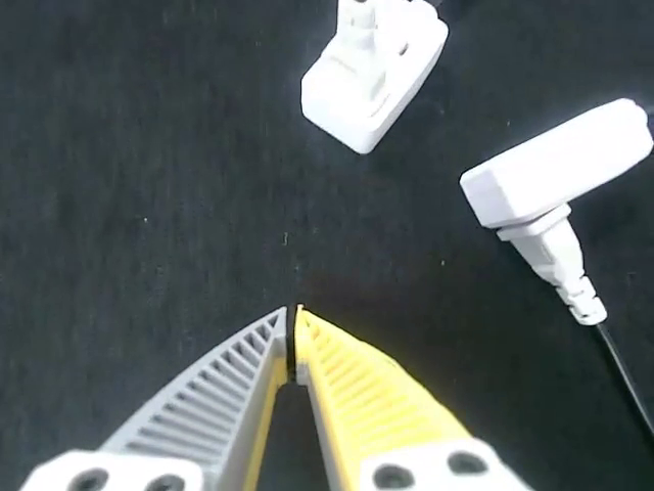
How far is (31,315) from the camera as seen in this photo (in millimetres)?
144

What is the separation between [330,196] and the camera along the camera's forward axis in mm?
157

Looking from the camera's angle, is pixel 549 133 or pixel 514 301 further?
pixel 514 301

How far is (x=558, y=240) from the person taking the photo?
0.433ft

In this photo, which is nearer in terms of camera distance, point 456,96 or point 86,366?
point 86,366

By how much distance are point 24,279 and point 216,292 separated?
60 mm

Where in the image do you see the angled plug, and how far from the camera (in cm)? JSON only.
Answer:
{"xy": [558, 173], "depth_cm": 12.0}

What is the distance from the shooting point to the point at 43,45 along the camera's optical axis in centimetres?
16.5

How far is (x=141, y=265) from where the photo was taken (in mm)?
149

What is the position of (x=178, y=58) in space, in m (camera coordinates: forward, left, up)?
(0.166, 0.049, 0.064)

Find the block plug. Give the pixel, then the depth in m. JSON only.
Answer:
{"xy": [373, 73], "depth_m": 0.130}

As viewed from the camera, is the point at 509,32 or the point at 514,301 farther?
the point at 509,32

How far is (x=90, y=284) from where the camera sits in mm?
147

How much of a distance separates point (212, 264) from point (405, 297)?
0.063 m

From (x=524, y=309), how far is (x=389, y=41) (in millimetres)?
97

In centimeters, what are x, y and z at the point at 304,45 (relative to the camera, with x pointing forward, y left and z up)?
(16.9, 0.4, 7.1)

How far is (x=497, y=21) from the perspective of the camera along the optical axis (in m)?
0.176

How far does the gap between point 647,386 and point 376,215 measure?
0.335 ft

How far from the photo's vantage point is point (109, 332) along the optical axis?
0.472ft
